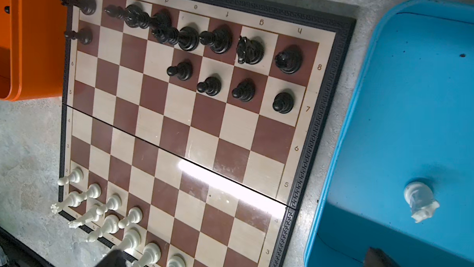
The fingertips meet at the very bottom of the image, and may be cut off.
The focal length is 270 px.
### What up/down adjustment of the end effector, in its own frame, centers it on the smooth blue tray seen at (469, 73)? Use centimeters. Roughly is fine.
up 3

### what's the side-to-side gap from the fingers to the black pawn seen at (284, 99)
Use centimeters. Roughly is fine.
right 3

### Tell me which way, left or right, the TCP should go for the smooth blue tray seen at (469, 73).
right

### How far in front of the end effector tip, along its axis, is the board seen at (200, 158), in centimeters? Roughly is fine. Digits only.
14

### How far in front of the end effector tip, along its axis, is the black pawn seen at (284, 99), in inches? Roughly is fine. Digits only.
5

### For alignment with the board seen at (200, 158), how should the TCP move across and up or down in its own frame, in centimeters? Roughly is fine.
left 4 / down 6

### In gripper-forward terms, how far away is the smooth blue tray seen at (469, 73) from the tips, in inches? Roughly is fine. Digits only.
4

